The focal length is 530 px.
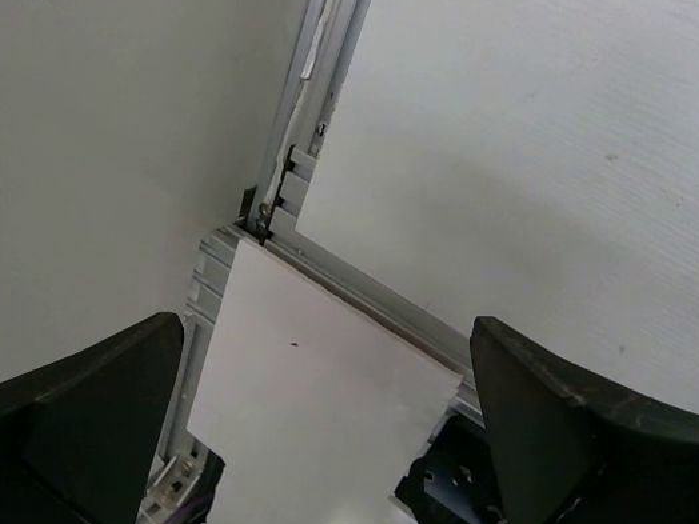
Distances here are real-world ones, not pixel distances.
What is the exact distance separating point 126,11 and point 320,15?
13.3 centimetres

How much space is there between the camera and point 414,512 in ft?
1.24

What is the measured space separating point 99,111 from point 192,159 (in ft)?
0.28

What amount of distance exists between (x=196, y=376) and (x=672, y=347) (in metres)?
0.37

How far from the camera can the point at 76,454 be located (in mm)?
92

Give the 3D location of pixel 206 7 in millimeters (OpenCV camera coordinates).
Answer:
(-80, -142, 291)

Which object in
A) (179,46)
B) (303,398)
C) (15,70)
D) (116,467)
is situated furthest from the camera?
(303,398)

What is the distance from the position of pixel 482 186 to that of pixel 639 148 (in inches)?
3.14

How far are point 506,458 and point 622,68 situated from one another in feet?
0.69

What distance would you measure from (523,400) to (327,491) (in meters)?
0.37

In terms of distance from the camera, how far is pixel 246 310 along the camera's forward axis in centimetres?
40.8

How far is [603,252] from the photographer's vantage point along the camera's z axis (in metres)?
0.28

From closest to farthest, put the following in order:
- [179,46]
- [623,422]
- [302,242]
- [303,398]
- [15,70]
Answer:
[623,422] < [15,70] < [179,46] < [302,242] < [303,398]

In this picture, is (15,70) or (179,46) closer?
(15,70)

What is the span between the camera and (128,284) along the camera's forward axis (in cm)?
35.9

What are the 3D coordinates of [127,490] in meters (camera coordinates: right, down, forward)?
(-0.049, 0.050, 0.113)

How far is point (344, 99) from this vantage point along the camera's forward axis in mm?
323

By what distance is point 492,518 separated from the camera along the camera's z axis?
354 mm

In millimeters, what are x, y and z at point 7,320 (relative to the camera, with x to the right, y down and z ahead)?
(-189, 32, 283)

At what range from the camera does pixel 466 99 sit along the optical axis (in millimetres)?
288

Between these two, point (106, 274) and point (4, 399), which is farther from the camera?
point (106, 274)

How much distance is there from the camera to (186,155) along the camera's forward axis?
34.0cm

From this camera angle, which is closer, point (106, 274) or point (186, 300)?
point (106, 274)
